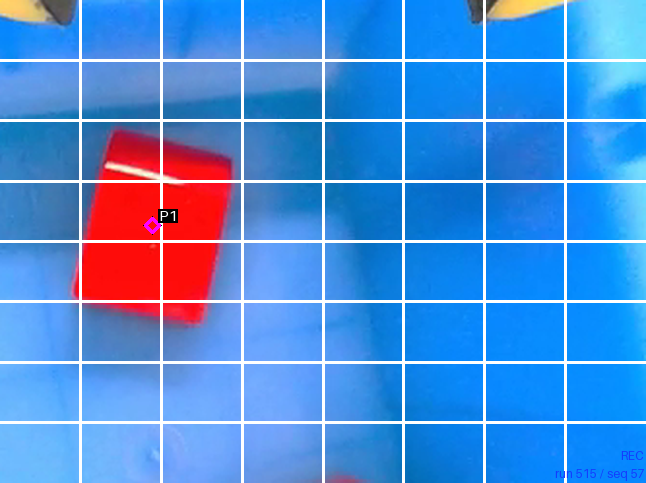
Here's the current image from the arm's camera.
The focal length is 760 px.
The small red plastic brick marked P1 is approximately 3.2 cm in width.
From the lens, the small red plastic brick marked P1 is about 18.5 cm away.
